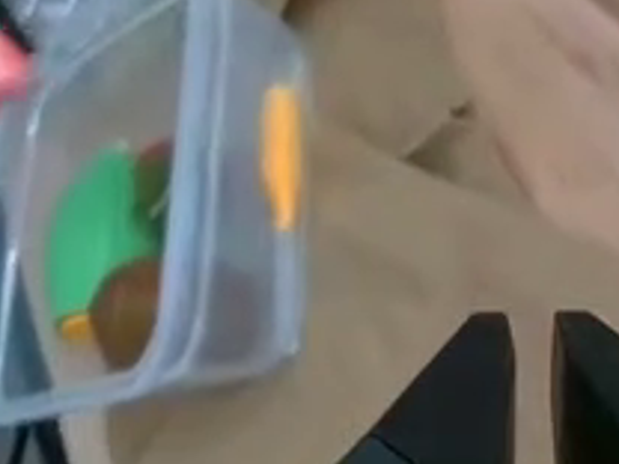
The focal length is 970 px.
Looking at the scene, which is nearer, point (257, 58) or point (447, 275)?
point (447, 275)

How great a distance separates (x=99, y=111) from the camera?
0.46 meters

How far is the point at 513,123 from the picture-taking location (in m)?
0.31

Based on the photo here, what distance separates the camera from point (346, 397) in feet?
1.10

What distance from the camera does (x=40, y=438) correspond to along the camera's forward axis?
1.649 ft

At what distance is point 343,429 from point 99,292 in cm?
11.4

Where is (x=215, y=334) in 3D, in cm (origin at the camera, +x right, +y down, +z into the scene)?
(-2.9, 3.3, 32.1)

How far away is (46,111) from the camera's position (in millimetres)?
459

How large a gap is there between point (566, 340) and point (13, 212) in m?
0.38

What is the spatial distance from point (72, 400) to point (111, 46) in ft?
0.53

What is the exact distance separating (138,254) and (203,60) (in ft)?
0.29

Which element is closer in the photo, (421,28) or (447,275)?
(447,275)

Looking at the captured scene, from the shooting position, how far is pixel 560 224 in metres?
0.29

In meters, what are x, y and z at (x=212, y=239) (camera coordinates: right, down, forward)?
(-0.030, 0.002, 0.320)

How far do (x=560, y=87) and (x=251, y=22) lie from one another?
0.12 meters

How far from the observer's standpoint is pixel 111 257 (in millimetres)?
399

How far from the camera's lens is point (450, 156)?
1.037 ft

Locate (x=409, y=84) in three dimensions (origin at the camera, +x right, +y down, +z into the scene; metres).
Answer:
(0.037, -0.053, 0.346)

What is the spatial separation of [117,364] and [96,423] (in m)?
0.10

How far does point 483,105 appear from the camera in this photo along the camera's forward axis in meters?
0.32
